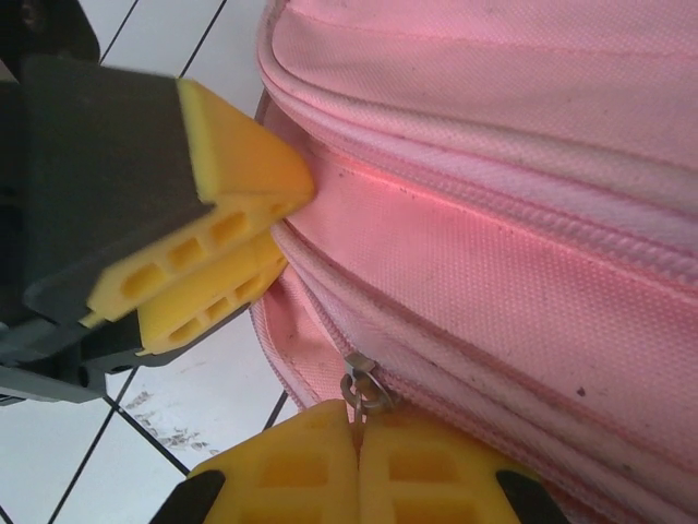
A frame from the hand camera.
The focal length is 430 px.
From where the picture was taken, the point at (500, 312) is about 3.2 in away.
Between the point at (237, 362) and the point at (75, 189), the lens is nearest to the point at (75, 189).
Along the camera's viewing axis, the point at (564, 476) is 2.7 in out.
